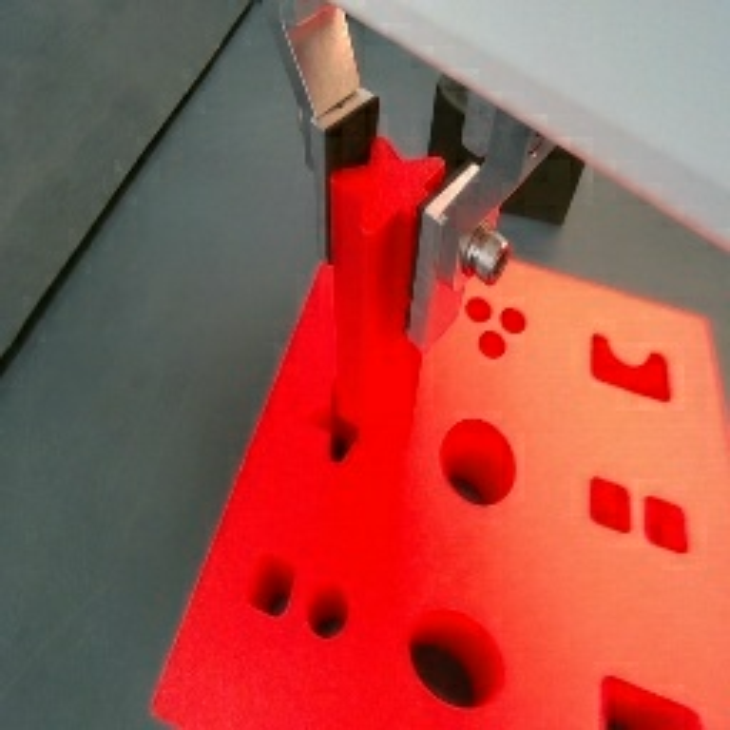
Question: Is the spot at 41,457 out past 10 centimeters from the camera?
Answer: Yes

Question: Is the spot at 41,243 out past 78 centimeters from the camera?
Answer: No

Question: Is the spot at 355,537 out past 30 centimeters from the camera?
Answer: No

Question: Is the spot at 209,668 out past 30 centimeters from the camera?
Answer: No

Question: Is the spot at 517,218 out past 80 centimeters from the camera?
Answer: No

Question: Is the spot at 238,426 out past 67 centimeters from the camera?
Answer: No

